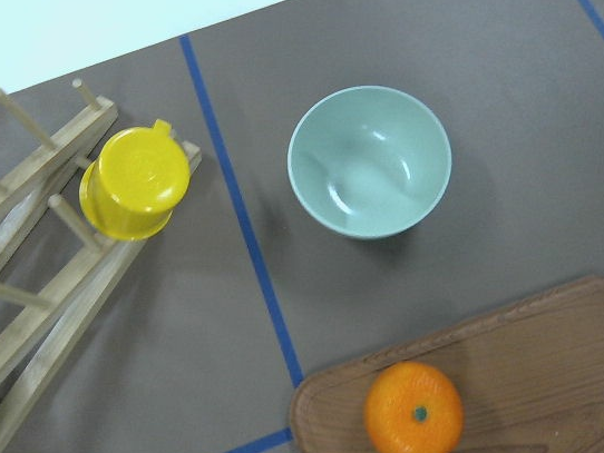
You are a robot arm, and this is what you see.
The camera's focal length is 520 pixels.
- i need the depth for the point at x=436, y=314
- 43.7 cm
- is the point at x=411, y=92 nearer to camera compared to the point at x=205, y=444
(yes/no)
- No
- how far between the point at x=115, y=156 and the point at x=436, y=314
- 28.4 cm
